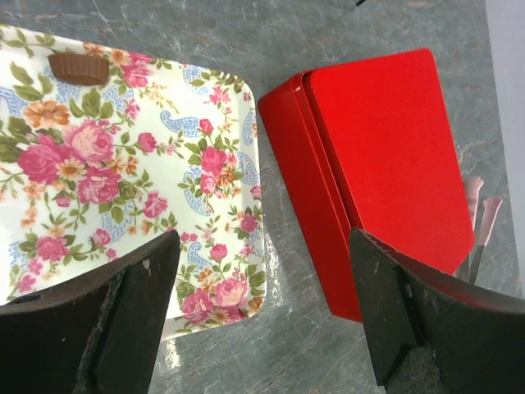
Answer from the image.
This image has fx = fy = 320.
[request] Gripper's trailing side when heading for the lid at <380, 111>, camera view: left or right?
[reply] Left.
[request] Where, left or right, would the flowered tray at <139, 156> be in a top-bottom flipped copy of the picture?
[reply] Left.
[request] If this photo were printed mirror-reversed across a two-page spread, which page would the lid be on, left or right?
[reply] Left.
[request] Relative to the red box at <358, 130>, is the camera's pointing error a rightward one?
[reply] No.
